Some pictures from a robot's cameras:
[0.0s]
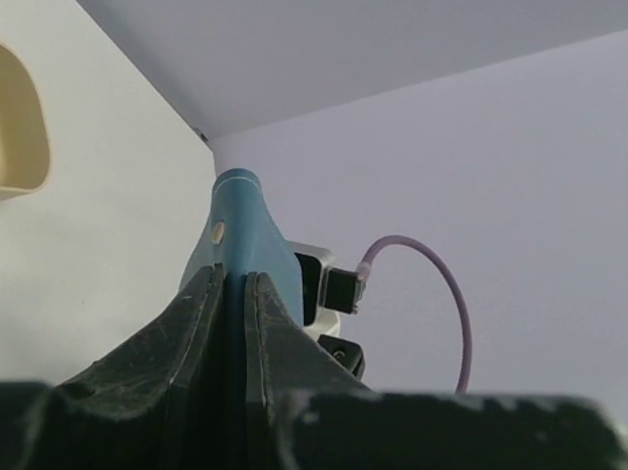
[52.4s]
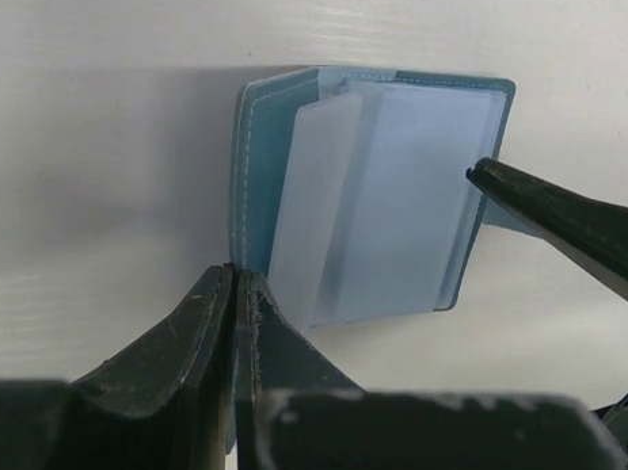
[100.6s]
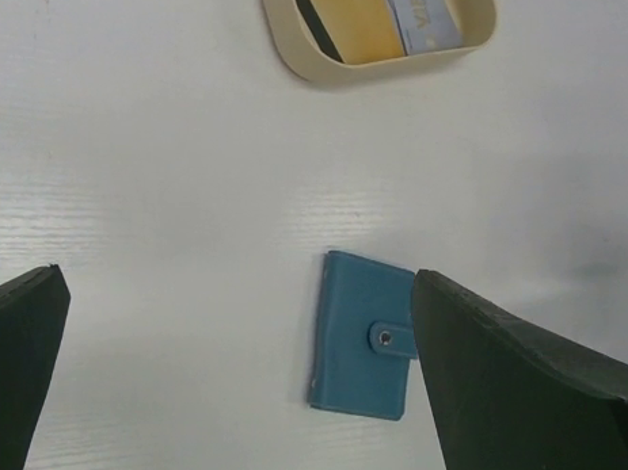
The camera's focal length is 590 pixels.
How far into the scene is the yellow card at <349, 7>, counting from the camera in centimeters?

43.8 cm.

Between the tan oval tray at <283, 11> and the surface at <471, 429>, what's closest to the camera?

The surface at <471, 429>.

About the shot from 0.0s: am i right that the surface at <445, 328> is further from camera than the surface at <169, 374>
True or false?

True.

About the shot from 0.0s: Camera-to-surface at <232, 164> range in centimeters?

96.3 cm.

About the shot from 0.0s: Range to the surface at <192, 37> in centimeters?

71.7 cm.

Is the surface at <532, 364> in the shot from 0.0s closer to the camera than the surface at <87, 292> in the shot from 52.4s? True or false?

False.

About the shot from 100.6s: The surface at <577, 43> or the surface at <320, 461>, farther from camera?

The surface at <577, 43>.

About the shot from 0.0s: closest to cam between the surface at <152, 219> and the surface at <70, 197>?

The surface at <70, 197>.

